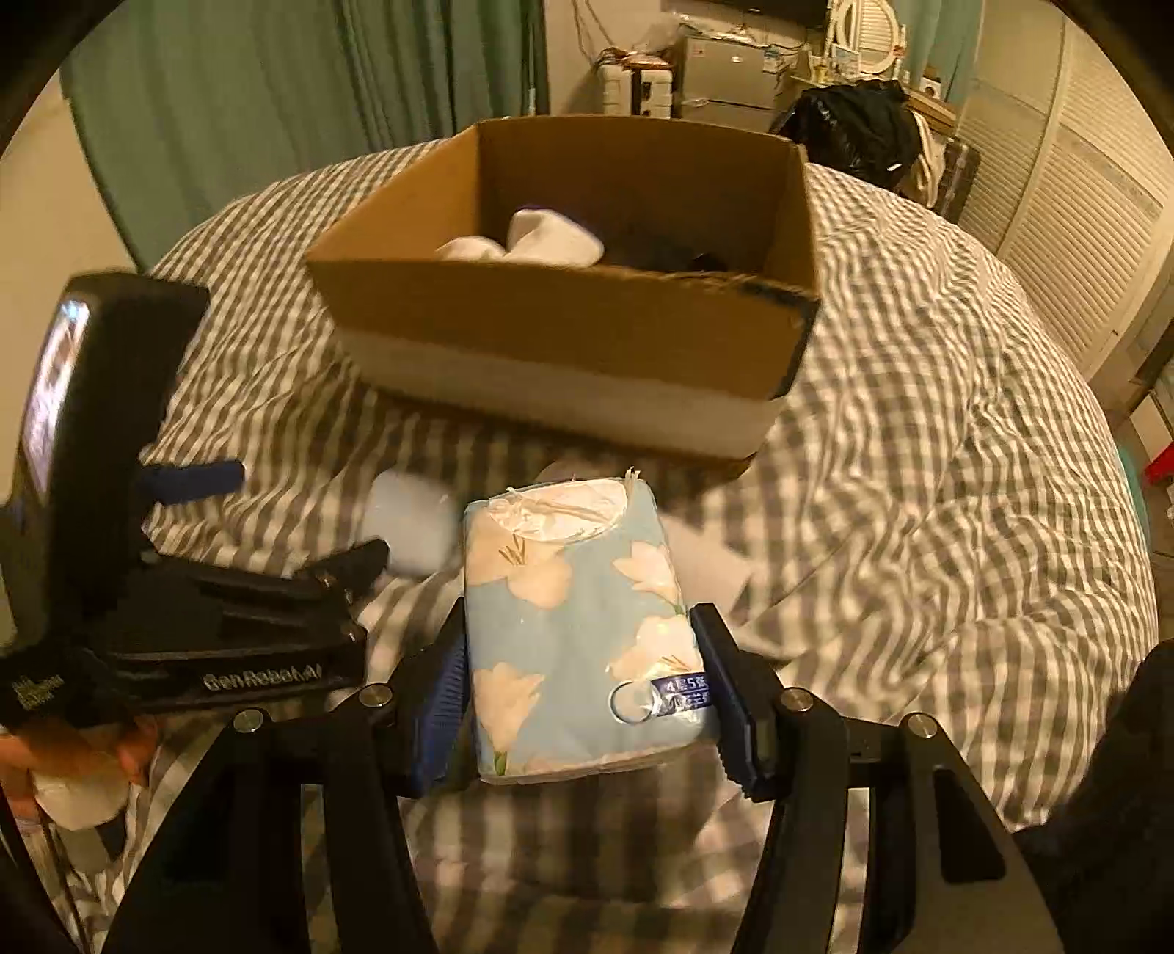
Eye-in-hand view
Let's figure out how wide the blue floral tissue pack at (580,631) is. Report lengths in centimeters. About 5.0 cm across.
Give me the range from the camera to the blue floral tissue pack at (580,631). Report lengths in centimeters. Close to 9.6 cm.
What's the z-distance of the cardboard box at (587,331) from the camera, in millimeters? About 154 mm.
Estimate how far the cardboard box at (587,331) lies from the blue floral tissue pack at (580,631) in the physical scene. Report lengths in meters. approx 0.105 m
